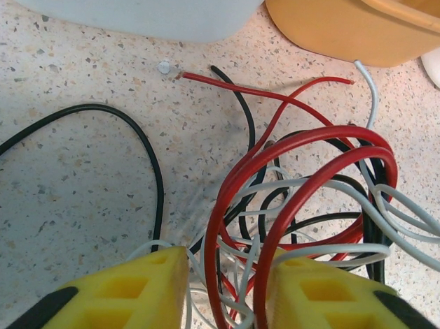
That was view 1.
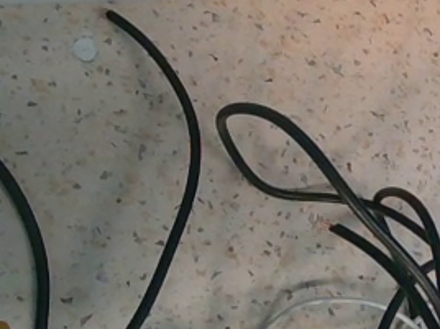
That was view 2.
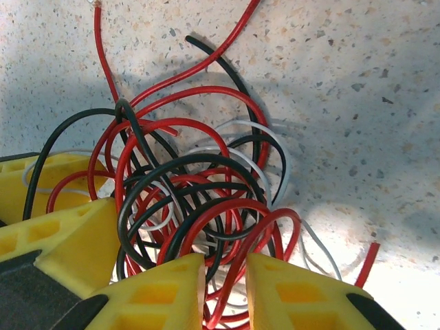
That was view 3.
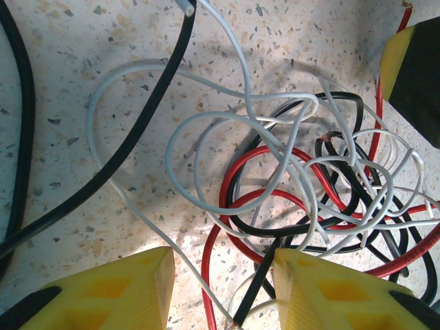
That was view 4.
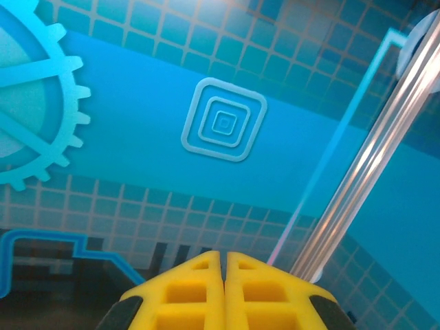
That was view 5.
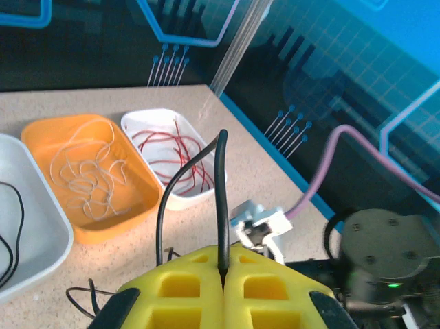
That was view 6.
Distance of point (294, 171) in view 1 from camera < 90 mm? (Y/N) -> N.
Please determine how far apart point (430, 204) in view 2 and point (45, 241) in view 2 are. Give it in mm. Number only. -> 142
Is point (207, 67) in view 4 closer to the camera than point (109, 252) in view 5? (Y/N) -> Y.
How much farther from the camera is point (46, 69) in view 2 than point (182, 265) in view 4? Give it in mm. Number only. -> 88
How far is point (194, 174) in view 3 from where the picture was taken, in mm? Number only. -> 147
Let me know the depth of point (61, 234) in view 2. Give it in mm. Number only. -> 193
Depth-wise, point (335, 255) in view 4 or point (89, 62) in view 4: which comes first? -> point (89, 62) in view 4
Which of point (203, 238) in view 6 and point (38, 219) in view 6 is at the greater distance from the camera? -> point (203, 238) in view 6
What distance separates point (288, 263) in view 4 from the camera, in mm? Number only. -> 76
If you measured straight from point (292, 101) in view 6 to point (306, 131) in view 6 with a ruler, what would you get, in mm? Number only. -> 98
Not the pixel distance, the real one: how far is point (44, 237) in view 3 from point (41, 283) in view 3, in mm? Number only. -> 20
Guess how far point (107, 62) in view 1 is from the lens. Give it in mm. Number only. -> 146
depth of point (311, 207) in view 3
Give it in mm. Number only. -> 122
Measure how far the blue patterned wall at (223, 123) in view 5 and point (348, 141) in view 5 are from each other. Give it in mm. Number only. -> 230
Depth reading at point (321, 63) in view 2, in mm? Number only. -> 239
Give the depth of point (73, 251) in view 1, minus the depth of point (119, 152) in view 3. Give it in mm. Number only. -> -53
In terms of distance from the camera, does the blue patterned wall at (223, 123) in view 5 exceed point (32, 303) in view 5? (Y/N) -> N.
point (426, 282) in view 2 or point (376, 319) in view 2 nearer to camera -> point (426, 282) in view 2
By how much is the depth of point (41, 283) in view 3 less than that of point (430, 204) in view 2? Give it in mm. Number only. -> 160
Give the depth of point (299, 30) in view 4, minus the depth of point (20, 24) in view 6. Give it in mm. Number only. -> -348
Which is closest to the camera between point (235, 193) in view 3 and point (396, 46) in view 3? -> point (396, 46) in view 3
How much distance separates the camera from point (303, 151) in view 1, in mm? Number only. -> 183
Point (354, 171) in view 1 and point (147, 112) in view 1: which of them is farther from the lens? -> point (354, 171) in view 1
